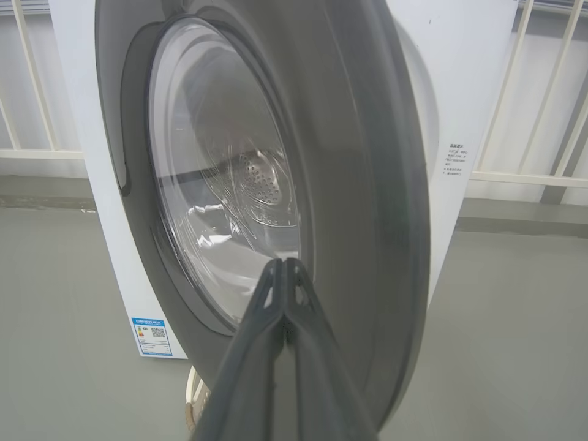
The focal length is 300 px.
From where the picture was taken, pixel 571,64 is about 1134 mm away.
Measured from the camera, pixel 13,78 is 1095 mm away.
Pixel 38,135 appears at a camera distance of 1195 mm.
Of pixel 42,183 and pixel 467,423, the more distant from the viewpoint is pixel 42,183.
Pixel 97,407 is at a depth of 554 mm.
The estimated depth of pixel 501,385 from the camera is 630 mm.
